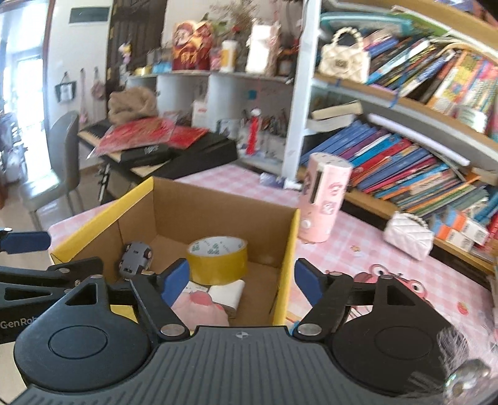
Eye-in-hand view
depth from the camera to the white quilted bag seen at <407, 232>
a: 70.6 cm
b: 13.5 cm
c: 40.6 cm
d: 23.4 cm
c: 40.6 cm
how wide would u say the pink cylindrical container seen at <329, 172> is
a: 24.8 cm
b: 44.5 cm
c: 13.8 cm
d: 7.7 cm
d: 7.7 cm
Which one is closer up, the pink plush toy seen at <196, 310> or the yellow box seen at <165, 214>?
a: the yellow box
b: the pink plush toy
b: the pink plush toy
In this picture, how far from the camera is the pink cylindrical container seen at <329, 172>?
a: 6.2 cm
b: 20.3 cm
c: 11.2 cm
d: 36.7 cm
d: 36.7 cm
